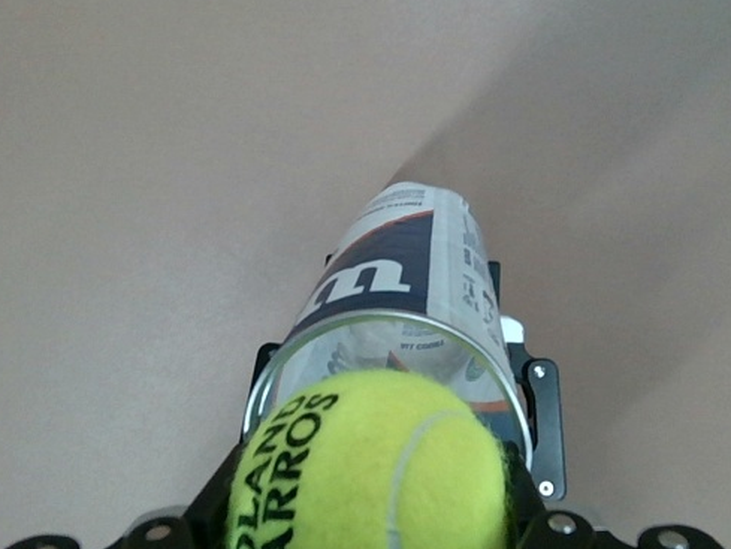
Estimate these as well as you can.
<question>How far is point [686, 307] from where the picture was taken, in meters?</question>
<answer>0.335</answer>
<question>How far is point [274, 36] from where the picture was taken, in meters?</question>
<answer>0.315</answer>
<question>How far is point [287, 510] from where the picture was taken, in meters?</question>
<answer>0.115</answer>
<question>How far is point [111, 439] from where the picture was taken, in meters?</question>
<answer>0.407</answer>
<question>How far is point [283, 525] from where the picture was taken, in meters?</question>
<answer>0.114</answer>
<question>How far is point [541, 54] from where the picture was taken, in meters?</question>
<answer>0.301</answer>
